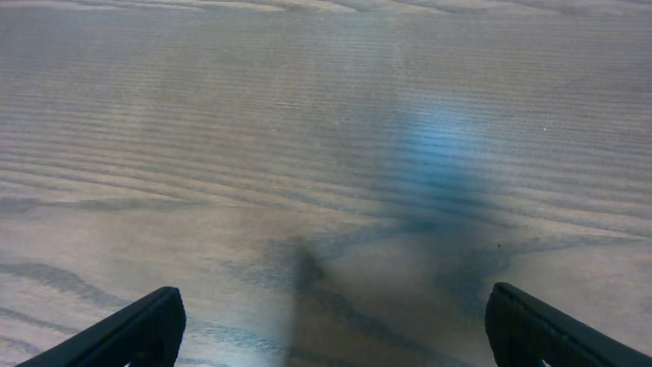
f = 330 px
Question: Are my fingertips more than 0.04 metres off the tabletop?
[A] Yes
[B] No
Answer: [A]

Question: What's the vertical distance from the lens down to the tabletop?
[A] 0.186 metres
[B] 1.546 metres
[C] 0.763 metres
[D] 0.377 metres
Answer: [A]

